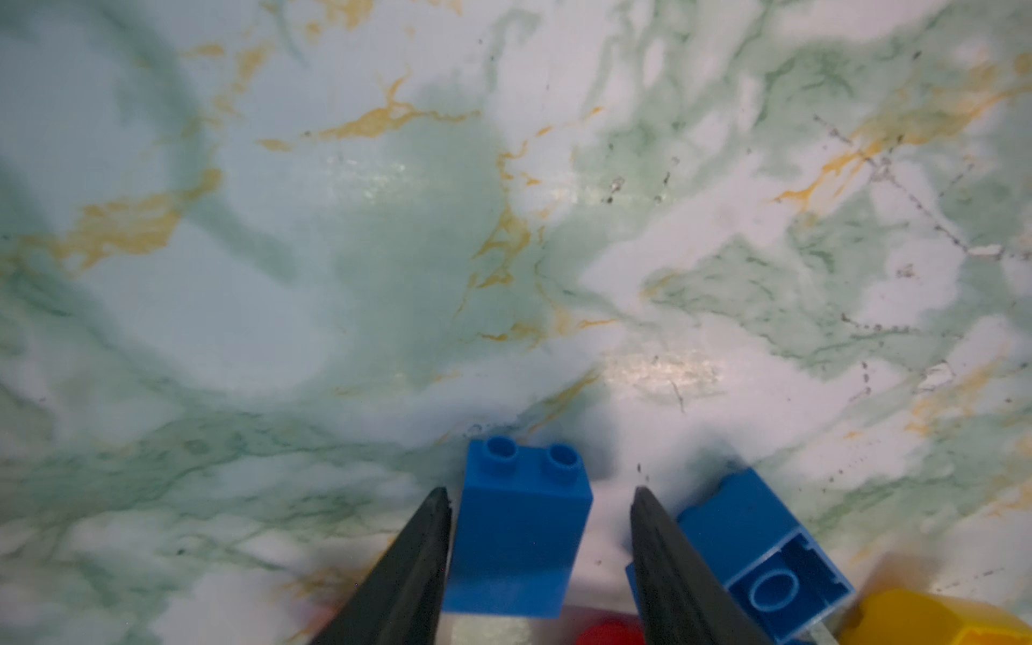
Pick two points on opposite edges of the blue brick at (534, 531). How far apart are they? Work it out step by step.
True span ~ 3.1 cm
Edge pixels: (458, 520), (580, 539)
Apparent span = sqrt((580 - 458)**2 + (539 - 520)**2) = 123 px
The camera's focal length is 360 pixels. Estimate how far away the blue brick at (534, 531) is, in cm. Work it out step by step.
Depth = focal length * true span / apparent span = 360 * 3.1 / 123 = 9.1 cm
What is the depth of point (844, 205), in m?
0.091
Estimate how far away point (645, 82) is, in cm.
7.8
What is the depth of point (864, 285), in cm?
9.8
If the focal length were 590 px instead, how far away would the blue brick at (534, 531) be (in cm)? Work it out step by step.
Depth = focal length * true span / apparent span = 590 * 3.1 / 123 = 14.9 cm
